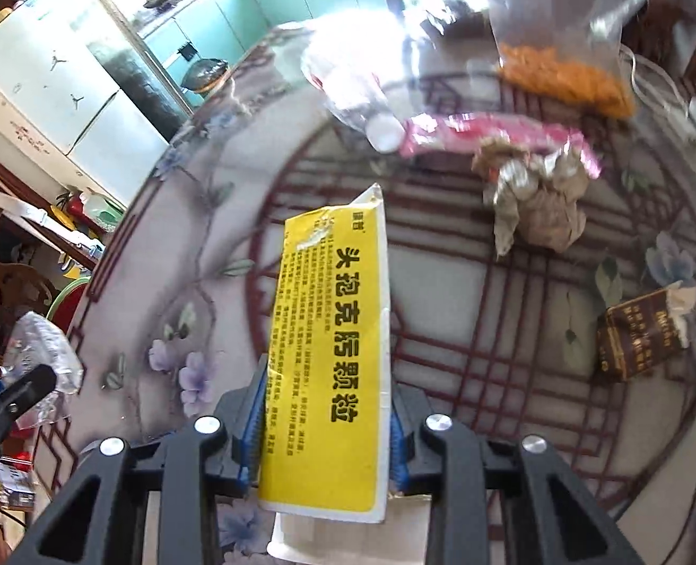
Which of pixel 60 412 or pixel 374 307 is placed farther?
pixel 60 412

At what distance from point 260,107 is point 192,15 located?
207.8 cm

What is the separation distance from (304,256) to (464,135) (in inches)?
7.32

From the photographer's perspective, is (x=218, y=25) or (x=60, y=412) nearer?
(x=60, y=412)

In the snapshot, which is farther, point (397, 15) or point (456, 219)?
point (397, 15)

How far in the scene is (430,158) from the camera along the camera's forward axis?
26.3 cm

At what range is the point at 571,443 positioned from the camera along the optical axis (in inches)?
5.92

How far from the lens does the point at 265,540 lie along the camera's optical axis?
168mm

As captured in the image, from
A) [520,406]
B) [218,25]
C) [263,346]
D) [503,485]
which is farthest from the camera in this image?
[218,25]

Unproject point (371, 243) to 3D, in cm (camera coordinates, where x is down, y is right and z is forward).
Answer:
(-1.3, 0.8, 10.9)

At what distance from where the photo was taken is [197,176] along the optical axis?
1.114 ft

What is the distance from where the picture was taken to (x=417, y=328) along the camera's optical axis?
20.9 cm

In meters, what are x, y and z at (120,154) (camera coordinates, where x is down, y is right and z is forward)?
(-0.697, -1.213, 1.346)

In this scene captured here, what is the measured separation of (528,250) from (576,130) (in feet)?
0.541

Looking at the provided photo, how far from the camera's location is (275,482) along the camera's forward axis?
0.257 feet

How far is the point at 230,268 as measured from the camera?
0.267 meters

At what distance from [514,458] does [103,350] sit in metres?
0.367

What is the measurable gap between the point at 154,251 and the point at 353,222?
0.286 m

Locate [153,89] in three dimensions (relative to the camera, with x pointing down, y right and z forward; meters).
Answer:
(-1.106, -1.081, 1.366)

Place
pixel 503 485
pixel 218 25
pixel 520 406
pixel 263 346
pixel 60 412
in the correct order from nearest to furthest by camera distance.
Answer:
pixel 503 485
pixel 520 406
pixel 263 346
pixel 60 412
pixel 218 25

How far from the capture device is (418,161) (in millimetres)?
265

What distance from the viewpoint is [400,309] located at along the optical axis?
8.54 inches

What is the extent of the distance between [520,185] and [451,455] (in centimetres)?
16.1
